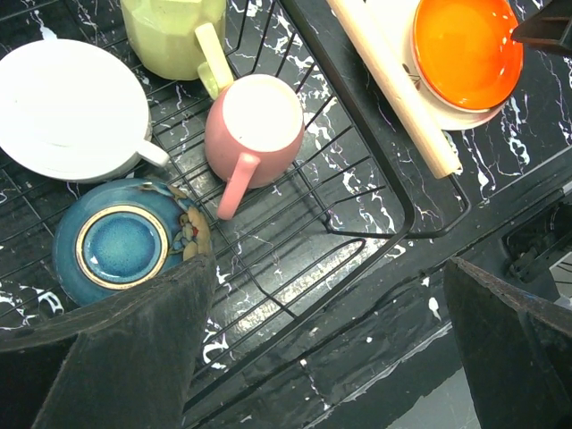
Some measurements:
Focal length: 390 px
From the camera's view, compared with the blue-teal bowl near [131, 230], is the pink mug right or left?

right

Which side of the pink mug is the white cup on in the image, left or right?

left

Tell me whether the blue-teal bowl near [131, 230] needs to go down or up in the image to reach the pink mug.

up

